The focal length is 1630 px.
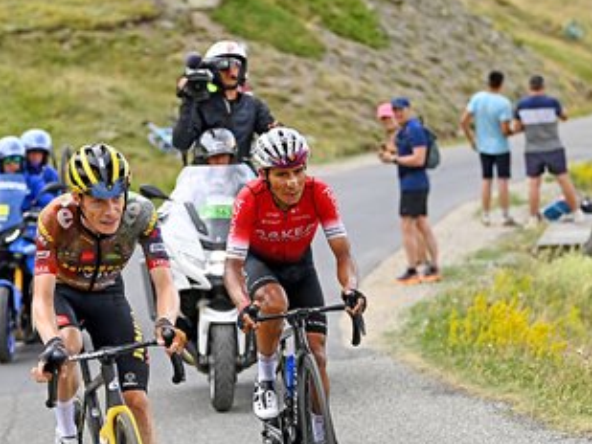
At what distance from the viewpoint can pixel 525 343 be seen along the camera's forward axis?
12723 millimetres

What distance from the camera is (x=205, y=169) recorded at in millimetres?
12433

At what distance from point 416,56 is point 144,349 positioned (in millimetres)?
34473

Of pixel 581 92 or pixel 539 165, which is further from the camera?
pixel 581 92

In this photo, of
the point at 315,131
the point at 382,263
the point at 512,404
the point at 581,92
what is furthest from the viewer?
the point at 581,92

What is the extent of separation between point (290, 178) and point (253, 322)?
91 centimetres

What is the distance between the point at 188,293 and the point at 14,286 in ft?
10.9

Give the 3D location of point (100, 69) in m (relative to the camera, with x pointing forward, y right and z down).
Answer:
(35.79, -4.30, -3.35)

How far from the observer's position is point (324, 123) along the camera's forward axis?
3473cm

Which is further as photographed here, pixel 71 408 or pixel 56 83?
pixel 56 83

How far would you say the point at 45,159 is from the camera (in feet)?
51.6

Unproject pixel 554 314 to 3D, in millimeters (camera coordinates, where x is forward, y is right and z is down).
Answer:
(15015, 2368, 852)

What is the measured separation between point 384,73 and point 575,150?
26.0 feet

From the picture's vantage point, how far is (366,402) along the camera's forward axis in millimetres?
11665

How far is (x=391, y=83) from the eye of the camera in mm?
38797

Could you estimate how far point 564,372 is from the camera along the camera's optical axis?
1182cm

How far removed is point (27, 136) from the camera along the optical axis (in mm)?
15772

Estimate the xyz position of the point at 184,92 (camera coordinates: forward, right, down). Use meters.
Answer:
(12.67, -0.86, -1.00)

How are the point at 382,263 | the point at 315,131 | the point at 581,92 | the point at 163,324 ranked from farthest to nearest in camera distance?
the point at 581,92, the point at 315,131, the point at 382,263, the point at 163,324

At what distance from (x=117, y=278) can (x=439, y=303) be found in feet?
23.7

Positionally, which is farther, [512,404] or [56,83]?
[56,83]

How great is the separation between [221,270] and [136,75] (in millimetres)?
24183

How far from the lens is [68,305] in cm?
795
